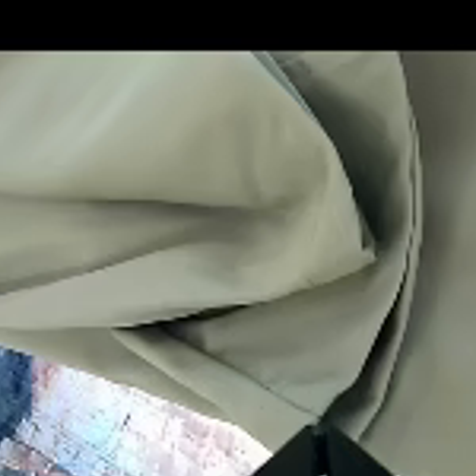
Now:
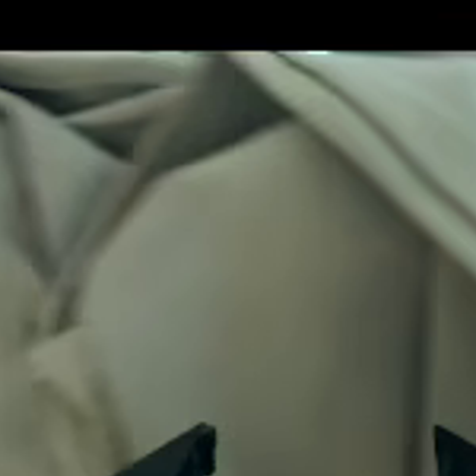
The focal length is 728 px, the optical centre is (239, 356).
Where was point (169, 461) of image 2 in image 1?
on the gripper
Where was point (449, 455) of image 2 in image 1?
on the gripper
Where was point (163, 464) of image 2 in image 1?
on the gripper
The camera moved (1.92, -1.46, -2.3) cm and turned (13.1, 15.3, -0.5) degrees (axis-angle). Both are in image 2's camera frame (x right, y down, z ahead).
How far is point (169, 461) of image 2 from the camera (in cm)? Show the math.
Same point in image 1: it moves with the camera, so can't triangulate
Estimated depth ~ 14.4 cm
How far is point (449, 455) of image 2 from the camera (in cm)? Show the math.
Same point in image 1: it moves with the camera, so can't triangulate
Estimated depth ~ 15.1 cm
